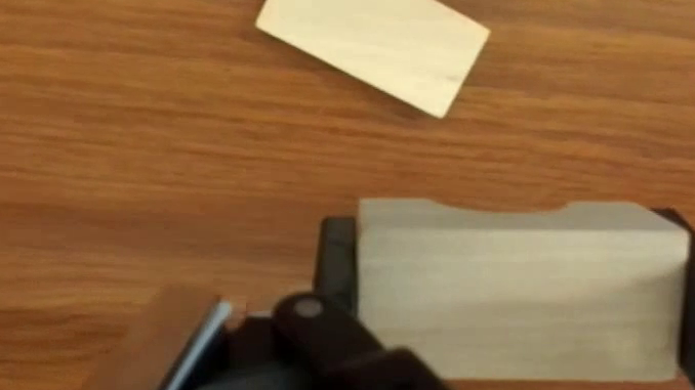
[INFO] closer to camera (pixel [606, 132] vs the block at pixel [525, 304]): the block at pixel [525, 304]
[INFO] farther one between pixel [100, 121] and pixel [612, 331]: pixel [100, 121]
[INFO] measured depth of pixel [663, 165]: 0.25 m
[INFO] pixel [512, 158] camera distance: 0.25 m
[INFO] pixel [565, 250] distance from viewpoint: 0.14 m
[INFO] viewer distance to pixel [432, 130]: 0.24 m
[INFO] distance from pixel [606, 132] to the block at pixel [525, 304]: 0.12 m
